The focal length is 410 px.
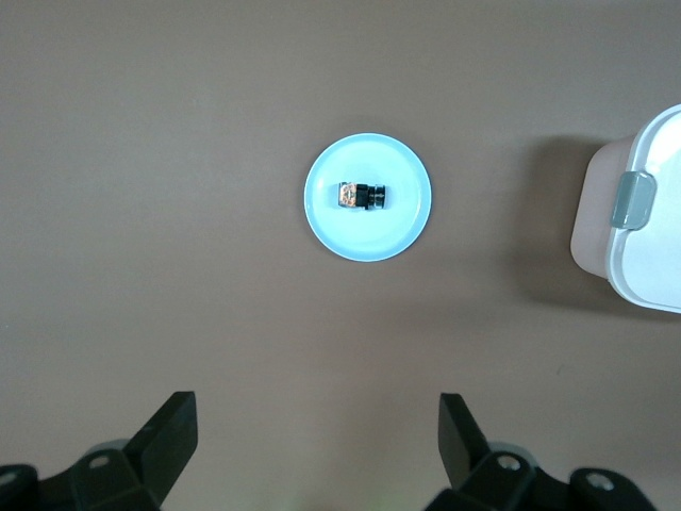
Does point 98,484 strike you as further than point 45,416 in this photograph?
No

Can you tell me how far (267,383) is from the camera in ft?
2.164

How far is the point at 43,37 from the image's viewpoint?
58.8cm

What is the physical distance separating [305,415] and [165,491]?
1.863 feet

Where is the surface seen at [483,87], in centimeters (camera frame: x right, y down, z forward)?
(20.4, -25.1, 59.7)

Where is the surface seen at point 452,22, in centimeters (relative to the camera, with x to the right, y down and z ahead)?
(15.6, -33.9, 58.5)

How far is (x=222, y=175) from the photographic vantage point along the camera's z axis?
2.018ft

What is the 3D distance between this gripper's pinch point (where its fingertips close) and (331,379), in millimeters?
511

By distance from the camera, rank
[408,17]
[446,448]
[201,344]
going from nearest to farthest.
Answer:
[446,448] → [408,17] → [201,344]

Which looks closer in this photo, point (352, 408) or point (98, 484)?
point (98, 484)

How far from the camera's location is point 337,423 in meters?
0.669

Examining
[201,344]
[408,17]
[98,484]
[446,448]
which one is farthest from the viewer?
[201,344]

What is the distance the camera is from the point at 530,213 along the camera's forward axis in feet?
2.042

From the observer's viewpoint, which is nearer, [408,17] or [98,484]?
[98,484]

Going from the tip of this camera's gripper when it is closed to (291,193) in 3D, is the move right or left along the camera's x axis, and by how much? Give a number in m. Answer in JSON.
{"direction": "left", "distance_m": 0.069}

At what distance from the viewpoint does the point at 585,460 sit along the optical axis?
26.70 inches

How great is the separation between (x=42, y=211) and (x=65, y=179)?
0.205 ft

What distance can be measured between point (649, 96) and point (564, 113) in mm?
125

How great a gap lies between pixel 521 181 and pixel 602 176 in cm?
10.5

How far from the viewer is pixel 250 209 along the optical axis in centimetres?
62.2

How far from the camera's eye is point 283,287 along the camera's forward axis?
638mm

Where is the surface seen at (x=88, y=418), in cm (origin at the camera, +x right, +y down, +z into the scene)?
(-41.7, 26.0, 66.8)

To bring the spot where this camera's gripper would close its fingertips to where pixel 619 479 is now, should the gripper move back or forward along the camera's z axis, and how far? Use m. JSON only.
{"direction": "back", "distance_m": 0.069}

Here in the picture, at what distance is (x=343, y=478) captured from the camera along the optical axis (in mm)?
682

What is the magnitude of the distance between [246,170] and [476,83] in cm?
36.0

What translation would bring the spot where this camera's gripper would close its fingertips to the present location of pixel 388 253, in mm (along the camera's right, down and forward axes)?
(77, -71, 451)

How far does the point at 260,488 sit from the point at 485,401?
40.0cm
